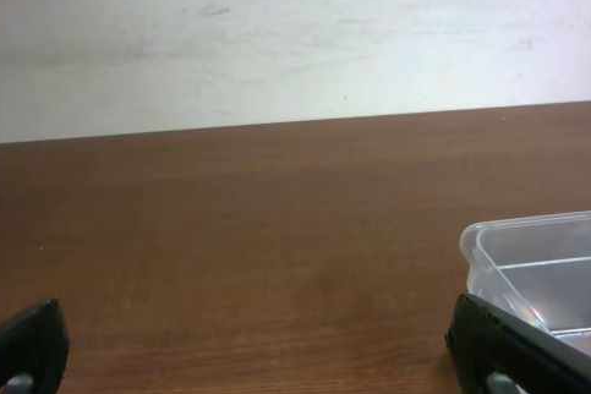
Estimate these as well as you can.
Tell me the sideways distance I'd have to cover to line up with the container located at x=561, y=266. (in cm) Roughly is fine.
19 centimetres right
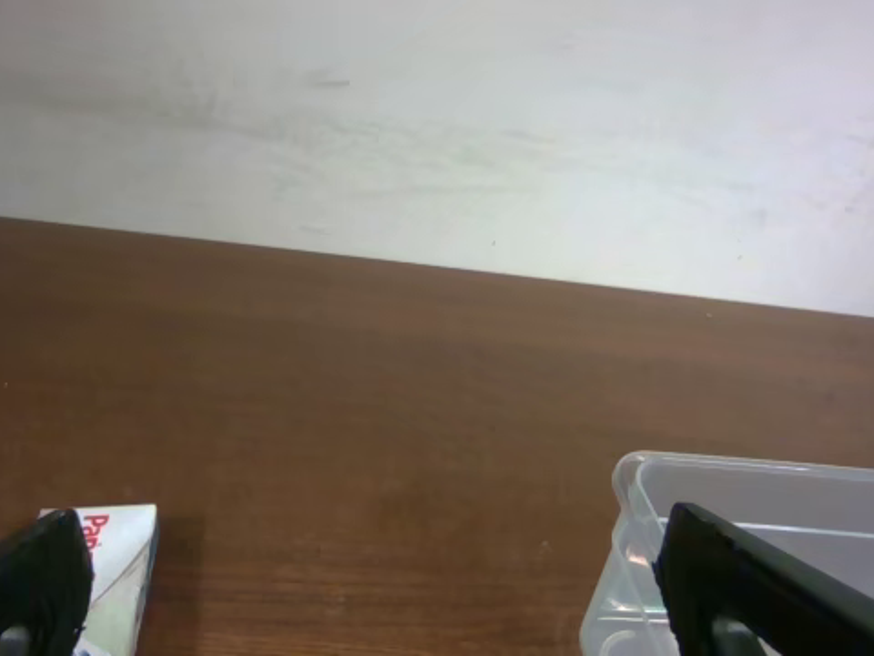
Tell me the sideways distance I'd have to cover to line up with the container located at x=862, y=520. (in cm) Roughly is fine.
21 centimetres right
